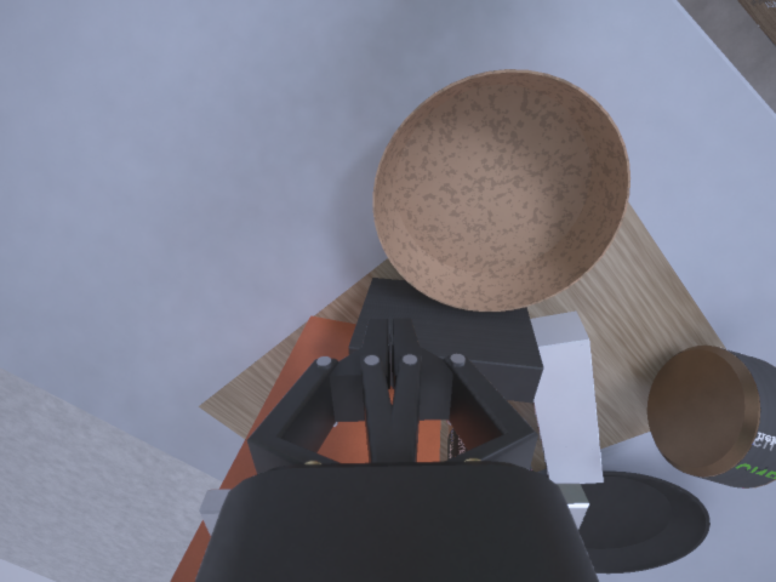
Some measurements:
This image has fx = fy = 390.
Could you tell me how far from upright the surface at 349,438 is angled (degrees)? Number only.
0
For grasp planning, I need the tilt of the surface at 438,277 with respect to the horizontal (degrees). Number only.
75
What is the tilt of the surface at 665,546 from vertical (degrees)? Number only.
62
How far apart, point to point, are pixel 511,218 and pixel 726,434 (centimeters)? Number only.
17.7
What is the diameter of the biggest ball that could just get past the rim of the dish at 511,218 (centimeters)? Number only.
13.0
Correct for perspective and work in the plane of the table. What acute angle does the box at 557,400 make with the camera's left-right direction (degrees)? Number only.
71
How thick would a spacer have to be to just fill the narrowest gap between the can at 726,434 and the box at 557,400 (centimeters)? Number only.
3.4
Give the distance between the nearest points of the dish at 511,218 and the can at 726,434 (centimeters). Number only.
11.1
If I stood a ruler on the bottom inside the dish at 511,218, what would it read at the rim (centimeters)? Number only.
3.5
